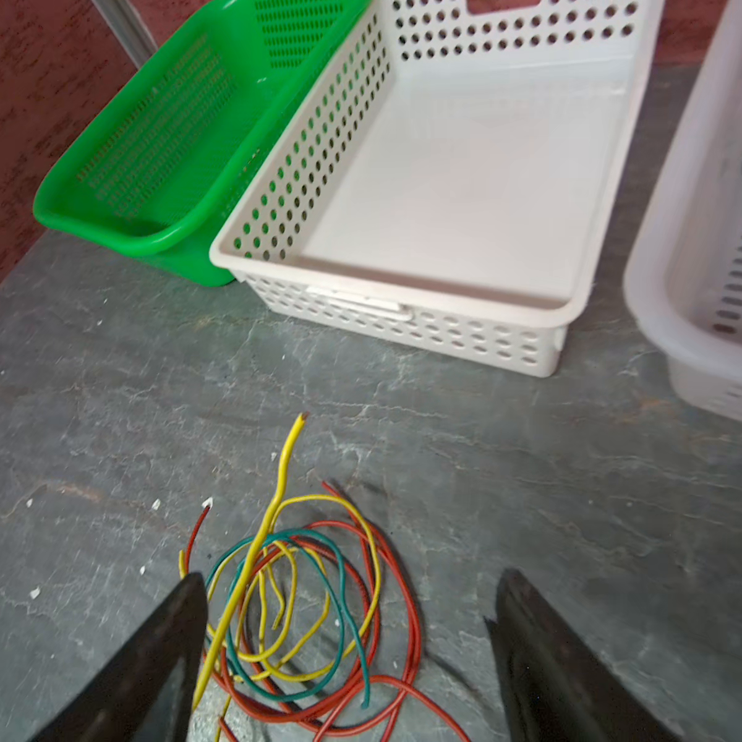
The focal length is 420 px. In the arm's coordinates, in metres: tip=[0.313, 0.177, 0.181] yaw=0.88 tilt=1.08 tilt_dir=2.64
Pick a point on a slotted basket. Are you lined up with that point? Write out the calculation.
Slotted basket: at (415, 225)
Where the gripper would land if lowered vertically: (448, 636)
Error right in the picture ≈ 0.011 m (as if seen from straight overhead; perspective puts the point's pixel left of the landing spot)
Error up in the picture ≈ 0.286 m
Picture right, in the arm's axes = (cos(yaw), sin(yaw)) = (cos(0.88), sin(0.88)) = (0.637, 0.771)
Picture up, in the arm's axes = (-sin(yaw), cos(yaw)) = (-0.771, 0.637)
Move = error right × picture right + error up × picture up = 0.011 × (0.637, 0.771) + 0.286 × (-0.771, 0.637) = (-0.213, 0.191) m
Target = tip + move = (0.313, 0.177) + (-0.213, 0.191) = (0.100, 0.368) m
Distance to move = √((-0.213)² + 0.191²) = 0.286 m
Lined up (within 0.02 m)? 0.286 ≥ 0.02, so no
